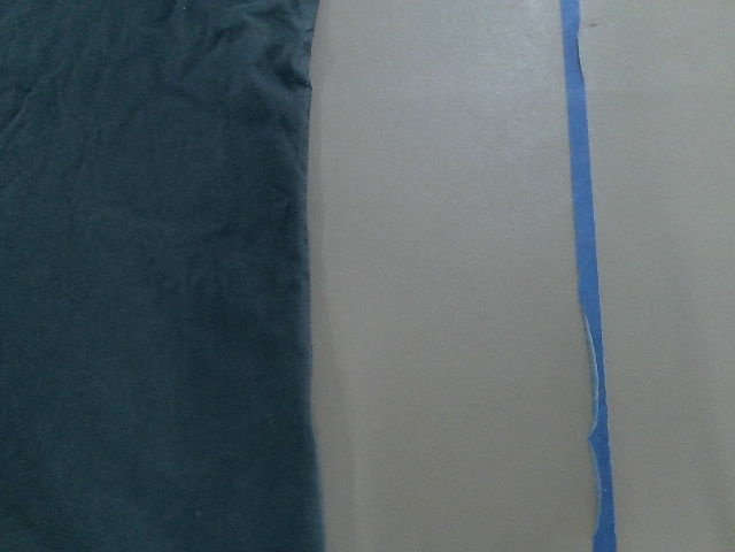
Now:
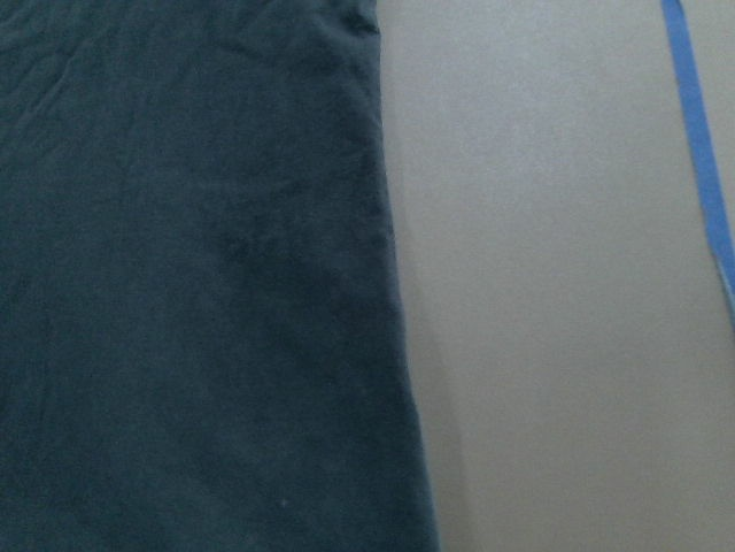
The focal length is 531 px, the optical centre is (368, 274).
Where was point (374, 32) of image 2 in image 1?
[305, 86]
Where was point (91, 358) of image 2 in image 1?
[38, 380]
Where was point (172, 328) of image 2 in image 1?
[110, 356]
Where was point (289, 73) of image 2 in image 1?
[227, 120]
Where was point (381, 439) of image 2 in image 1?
[283, 464]
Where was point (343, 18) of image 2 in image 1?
[278, 72]
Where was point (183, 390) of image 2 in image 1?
[117, 412]
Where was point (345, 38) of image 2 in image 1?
[278, 90]
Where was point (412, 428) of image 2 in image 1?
[310, 455]
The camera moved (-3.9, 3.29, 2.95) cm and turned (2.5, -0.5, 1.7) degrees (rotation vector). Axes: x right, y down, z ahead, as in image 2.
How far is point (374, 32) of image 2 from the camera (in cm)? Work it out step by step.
Match in image 1: (305, 86)
Lens distortion: small
Without the rotation = (305, 86) rotated by (-2.5, 0.5, -1.7) degrees = (305, 114)
Disparity in y = 114 - 32 = 82 px
Pixels from centre = 114 - 274 = -160 px
Depth = (focal length * move down - pixels from centre * move ahead) / disparity = (531 * 3.29 - (-160) * 2.95) / 82 = (1746.99 - (-472)) / 82 = 2218.99 / 82 = 27.1 cm
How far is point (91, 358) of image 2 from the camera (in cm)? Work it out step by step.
Match in image 1: (38, 380)
Lens distortion: small
Without the rotation = (38, 380) rotated by (-2.5, 0.5, -1.7) degrees = (45, 413)
Disparity in y = 413 - 358 = 55 px
Pixels from centre = 413 - 274 = 139 px
Depth = (focal length * move down - pixels from centre * move ahead) / disparity = (531 * 3.29 - 139 * 2.95) / 55 = (1746.99 - 410.05) / 55 = 1336.94 / 55 = 24.3 cm
